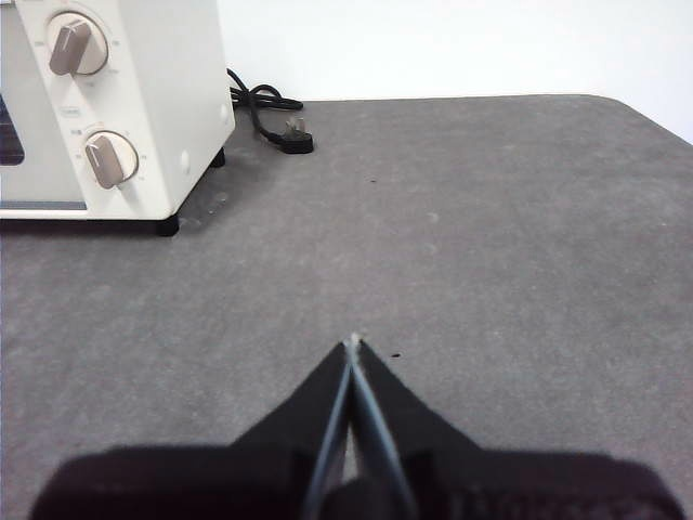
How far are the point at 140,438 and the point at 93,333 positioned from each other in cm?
9.6

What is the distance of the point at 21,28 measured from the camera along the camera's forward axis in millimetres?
297

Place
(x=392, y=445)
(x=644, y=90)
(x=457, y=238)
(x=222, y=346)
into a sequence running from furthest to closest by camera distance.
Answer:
(x=644, y=90)
(x=457, y=238)
(x=222, y=346)
(x=392, y=445)

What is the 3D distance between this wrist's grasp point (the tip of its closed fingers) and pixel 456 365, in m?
0.165

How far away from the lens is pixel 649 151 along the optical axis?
0.548 metres

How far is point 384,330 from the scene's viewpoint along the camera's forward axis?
30.8cm

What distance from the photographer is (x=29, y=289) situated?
13.61 inches

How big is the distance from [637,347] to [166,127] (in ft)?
1.138

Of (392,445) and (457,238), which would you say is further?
(457,238)

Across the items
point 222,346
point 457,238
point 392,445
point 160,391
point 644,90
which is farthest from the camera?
point 644,90

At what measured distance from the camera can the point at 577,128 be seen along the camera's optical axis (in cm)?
61.0

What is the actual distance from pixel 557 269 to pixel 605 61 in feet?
1.632

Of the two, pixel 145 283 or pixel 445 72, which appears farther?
pixel 445 72

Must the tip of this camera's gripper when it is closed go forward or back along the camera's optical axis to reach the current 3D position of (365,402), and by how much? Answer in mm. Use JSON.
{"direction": "back", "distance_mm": 34}

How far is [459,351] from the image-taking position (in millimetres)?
293

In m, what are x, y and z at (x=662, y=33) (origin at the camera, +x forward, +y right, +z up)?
(0.684, 0.430, 0.316)

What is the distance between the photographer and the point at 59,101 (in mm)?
320

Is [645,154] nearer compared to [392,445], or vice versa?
[392,445]

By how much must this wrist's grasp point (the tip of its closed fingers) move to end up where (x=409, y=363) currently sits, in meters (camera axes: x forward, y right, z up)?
(0.151, 0.032, -0.035)

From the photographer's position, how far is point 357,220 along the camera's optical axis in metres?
0.426

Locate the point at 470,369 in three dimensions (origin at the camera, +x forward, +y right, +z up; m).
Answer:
(0.280, 0.066, -0.064)

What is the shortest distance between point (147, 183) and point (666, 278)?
37.9cm

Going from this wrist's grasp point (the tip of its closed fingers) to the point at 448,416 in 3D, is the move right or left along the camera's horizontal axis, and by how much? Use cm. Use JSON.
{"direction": "right", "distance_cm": 4.9}

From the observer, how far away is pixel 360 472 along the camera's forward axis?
0.354ft

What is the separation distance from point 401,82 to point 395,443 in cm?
70.2

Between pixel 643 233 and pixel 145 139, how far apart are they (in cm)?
39.0

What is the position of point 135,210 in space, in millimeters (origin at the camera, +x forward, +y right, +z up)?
(367, -164, 36)
